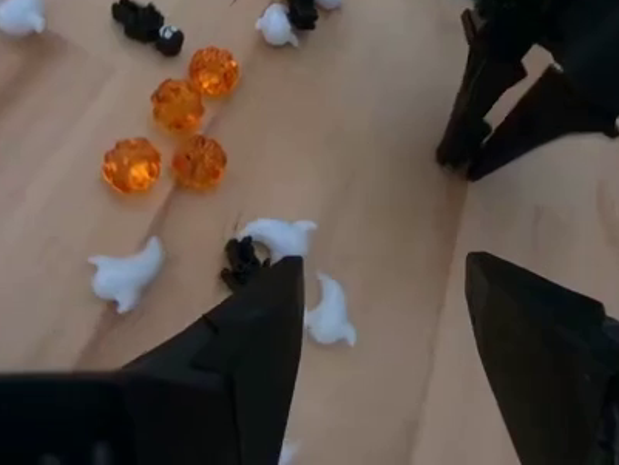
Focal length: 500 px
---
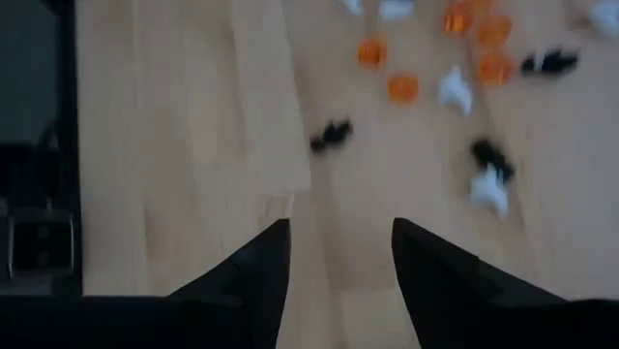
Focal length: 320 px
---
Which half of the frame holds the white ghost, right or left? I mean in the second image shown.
right
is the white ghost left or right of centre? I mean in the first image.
left
